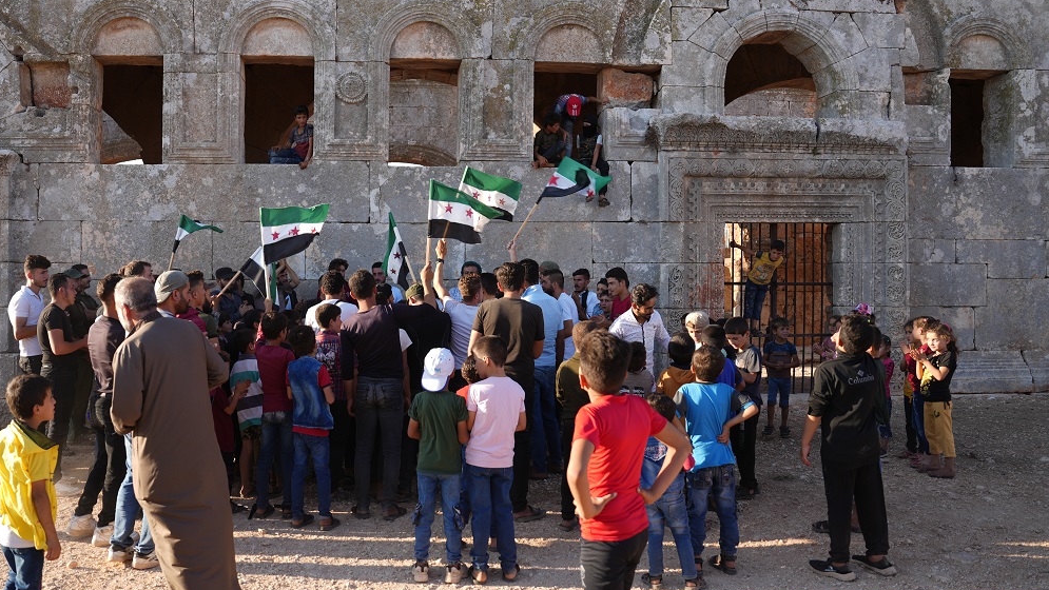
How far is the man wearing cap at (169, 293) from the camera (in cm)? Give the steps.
Edge pixels: (171, 269), (171, 316)
True size ≈ 27.1 cm
Apparent size = 316 − 269 = 47 px
Focal length ≈ 870 px
Depth = focal length × true size / apparent size = 870 × 27.1 / 47 = 501.6 cm
